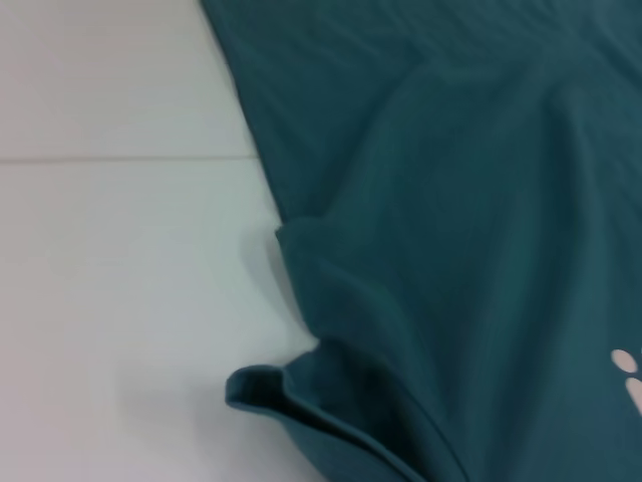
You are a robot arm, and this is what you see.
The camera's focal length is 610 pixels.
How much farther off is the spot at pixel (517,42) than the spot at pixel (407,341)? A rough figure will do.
It's 10 inches farther away.
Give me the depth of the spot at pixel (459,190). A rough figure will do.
15 inches or so.
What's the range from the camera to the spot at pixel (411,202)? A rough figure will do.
14 inches, roughly.
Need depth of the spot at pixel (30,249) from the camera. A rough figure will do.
Somewhere near 11 inches.
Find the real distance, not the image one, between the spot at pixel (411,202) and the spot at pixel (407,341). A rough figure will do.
About 4 inches, straight-line.
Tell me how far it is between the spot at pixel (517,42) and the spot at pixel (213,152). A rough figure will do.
My estimate is 13 inches.
